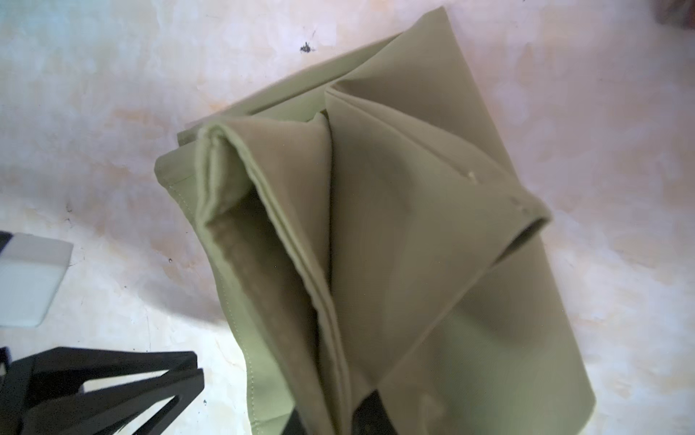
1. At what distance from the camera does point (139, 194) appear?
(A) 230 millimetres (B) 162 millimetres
A
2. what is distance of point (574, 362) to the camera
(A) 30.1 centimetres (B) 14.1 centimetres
B
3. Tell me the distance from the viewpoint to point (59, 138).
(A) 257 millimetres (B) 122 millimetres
A
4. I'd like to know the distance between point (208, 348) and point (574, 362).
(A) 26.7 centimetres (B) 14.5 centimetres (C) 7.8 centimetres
A
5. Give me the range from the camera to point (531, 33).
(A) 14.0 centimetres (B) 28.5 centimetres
A
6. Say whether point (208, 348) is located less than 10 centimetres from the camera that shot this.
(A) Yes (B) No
B
